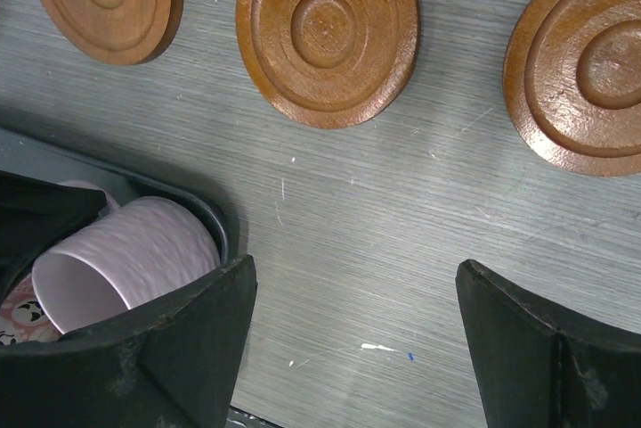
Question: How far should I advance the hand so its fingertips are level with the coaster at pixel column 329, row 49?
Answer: Something like 13.7cm.

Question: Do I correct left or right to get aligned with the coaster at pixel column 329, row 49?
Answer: Pretty sure it's left.

